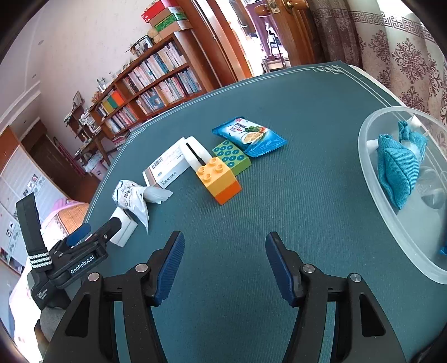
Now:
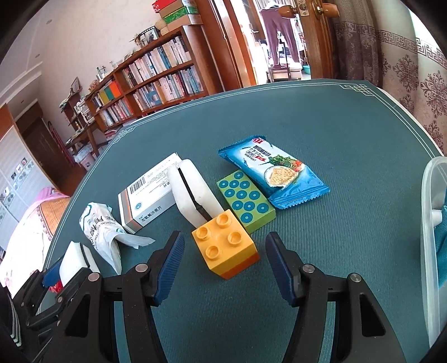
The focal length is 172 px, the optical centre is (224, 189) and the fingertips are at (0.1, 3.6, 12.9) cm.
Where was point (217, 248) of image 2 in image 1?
[209, 174]
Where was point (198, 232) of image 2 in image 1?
[199, 169]
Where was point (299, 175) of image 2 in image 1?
[264, 135]
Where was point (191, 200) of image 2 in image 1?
[195, 156]
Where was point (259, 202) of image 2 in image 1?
[239, 154]
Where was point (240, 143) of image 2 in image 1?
[226, 123]
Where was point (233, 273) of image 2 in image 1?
[224, 199]
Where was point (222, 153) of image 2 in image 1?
[215, 132]
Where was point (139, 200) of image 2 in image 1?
[159, 170]
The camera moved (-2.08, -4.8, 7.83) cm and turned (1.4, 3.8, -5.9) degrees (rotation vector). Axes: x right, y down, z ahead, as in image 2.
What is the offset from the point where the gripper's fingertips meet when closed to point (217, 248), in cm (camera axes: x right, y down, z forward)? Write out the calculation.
Same point in image 1: (209, 174)
Lens distortion: small
With the camera's turn undone = (209, 174) rotated by (-1.4, -3.8, 5.9) degrees = (199, 176)
Shift in y = 176 - 248 = -72 px
Pixels from centre = 176 - 189 = -13 px
Depth = (focal length * move down - pixels from centre * move ahead) / shift = (172 * (-4.8) - (-13) * 7.83) / (-72) = (-825.6 - (-101.79)) / (-72) = -723.81 / (-72) = 10.1 cm
Right of the camera = (x - centre x) * depth / focal length = (217 - 224) * 10.1 / 172 = -0.4 cm
Down from the camera = (y - centre y) * depth / focal length = (248 - 189) * 10.1 / 172 = 3.5 cm
From the fingertips = (right, down, depth) - fingertips = (-0.4, 3.5, 10.1) - (0.1, 3.6, 12.9) = (-0.5, -0.1, -2.8) cm
Would the fingertips close on that exact spot? maybe
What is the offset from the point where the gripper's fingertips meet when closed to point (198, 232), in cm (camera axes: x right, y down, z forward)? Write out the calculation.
Same point in image 1: (199, 169)
Lens distortion: small
With the camera's turn undone = (199, 169) rotated by (-1.4, -3.8, 5.9) degrees = (189, 170)
Shift in y = 170 - 232 = -62 px
Pixels from centre = 170 - 189 = -19 px
Depth = (focal length * move down - pixels from centre * move ahead) / shift = (172 * (-4.8) - (-19) * 7.83) / (-62) = (-825.6 - (-148.77)) / (-62) = -676.83 / (-62) = 10.9 cm
Right of the camera = (x - centre x) * depth / focal length = (198 - 224) * 10.9 / 172 = -1.6 cm
Down from the camera = (y - centre y) * depth / focal length = (232 - 189) * 10.9 / 172 = 2.7 cm
From the fingertips = (right, down, depth) - fingertips = (-1.6, 2.7, 10.9) - (0.1, 3.6, 12.9) = (-1.7, -0.9, -2.0) cm
Would the fingertips close on that exact spot? maybe
